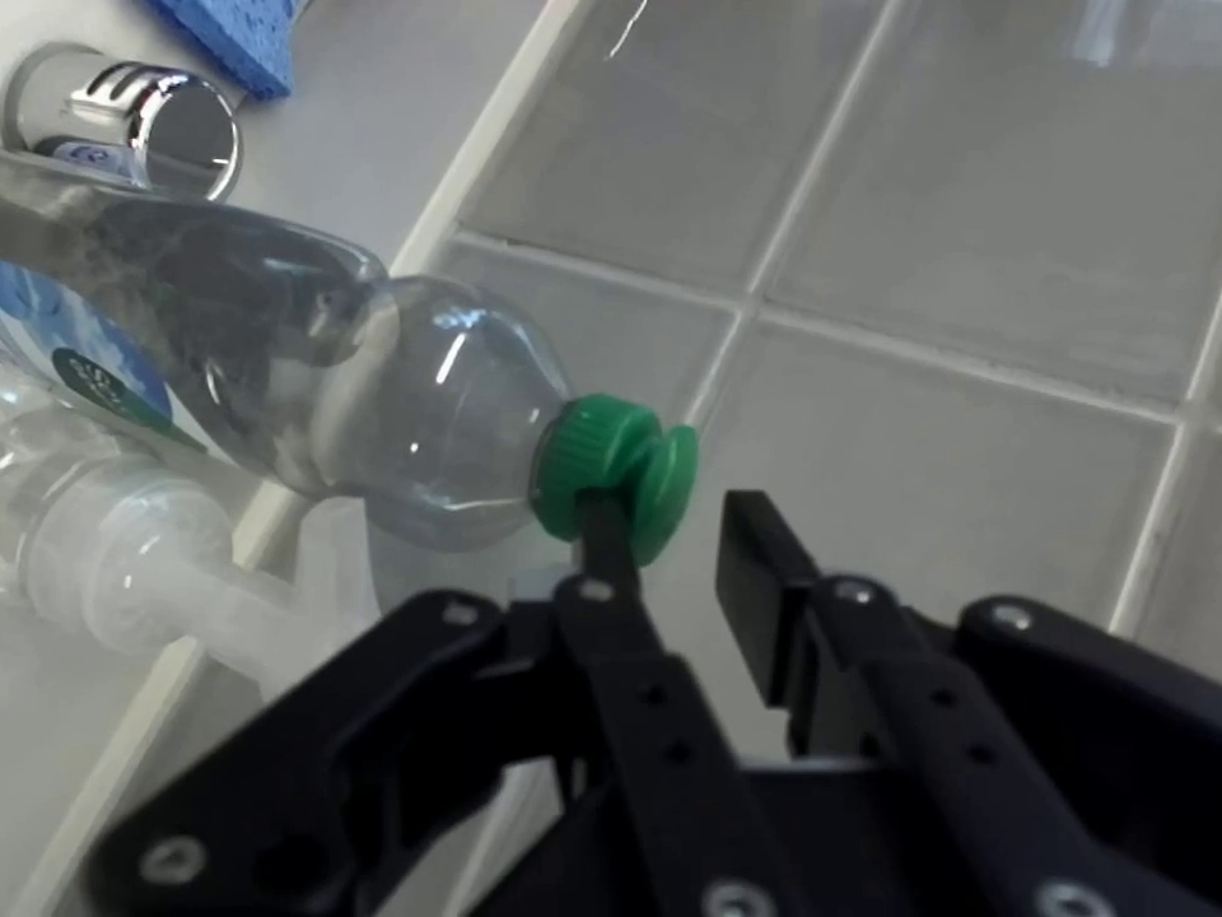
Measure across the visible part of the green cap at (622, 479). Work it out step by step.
True size ≈ 2.9 cm
Edge pixels: (539, 451), (688, 502)
Size in pixels = sqrt((688 - 539)^2 + (502 - 451)^2) = 157 px
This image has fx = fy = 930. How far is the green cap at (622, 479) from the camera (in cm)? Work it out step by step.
Distance from the camera = focal length * true size / size in pixels = 930 * 2.9 / 157 = 17.2 cm
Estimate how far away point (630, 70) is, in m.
0.30
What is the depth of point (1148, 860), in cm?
10.2
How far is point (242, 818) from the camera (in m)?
0.09
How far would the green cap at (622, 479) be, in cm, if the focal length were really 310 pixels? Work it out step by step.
Distance from the camera = focal length * true size / size in pixels = 310 * 2.9 / 157 = 5.7 cm
